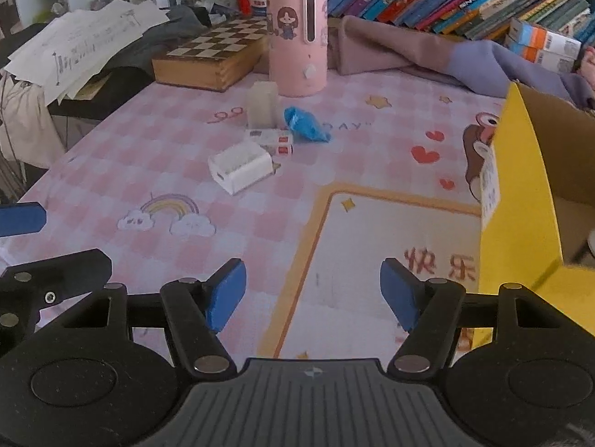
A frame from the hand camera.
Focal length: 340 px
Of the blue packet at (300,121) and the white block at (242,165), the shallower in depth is the white block.
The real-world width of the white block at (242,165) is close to 60 millimetres.
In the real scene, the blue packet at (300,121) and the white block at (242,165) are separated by 89 millimetres, point to point.
